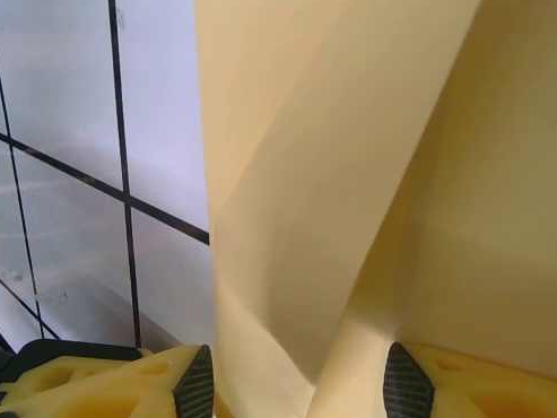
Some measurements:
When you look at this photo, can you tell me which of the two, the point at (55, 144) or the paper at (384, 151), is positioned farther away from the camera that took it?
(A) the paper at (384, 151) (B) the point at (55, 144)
(B) the point at (55, 144)
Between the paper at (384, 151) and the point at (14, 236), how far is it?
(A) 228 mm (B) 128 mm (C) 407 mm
(A) 228 mm
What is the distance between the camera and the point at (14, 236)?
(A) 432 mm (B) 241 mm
(B) 241 mm
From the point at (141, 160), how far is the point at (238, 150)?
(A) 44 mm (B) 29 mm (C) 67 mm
(A) 44 mm
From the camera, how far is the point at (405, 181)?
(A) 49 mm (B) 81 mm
(B) 81 mm
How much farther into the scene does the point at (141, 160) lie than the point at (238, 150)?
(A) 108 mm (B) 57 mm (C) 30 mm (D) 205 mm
(C) 30 mm
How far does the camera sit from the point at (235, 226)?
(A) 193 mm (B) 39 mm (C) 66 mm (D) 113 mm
(D) 113 mm
